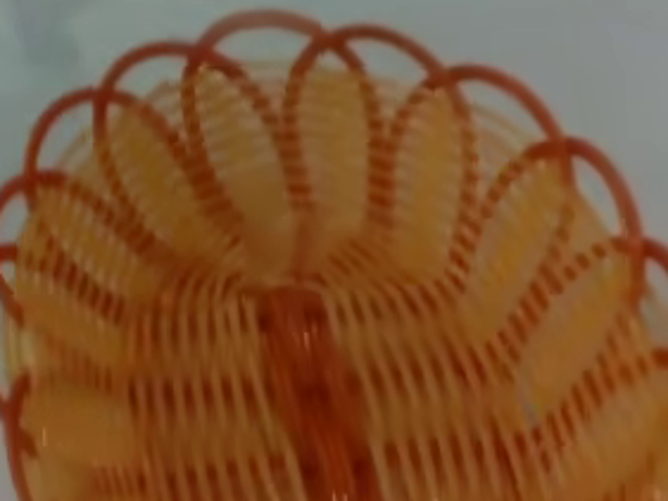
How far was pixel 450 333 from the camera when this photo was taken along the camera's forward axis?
304 mm

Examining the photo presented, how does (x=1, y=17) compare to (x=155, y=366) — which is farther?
(x=1, y=17)

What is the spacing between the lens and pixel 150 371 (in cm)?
29.7

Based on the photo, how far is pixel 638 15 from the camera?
381 mm

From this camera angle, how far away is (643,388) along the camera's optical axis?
0.28 metres

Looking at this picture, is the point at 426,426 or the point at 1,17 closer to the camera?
the point at 426,426

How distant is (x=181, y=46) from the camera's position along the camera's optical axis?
33.4 cm

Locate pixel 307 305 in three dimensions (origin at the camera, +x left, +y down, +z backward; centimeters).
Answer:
(0.6, 1.2, -30.9)

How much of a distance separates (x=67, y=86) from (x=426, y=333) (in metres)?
0.12

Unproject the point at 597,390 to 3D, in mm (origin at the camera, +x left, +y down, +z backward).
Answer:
(-50, 27, -282)

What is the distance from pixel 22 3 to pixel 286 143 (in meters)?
0.10

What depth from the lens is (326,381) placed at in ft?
0.97

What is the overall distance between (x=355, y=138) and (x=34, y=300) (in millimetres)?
86

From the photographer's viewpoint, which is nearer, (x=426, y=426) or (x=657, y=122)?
(x=426, y=426)

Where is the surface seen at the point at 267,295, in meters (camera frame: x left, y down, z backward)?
(0.014, 0.010, -0.311)

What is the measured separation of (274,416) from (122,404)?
0.102ft

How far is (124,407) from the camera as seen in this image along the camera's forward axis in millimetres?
290

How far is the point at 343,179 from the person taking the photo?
33.1cm

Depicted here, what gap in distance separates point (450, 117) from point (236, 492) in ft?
0.33

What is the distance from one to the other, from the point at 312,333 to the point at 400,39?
76 mm

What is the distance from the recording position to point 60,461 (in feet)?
0.88
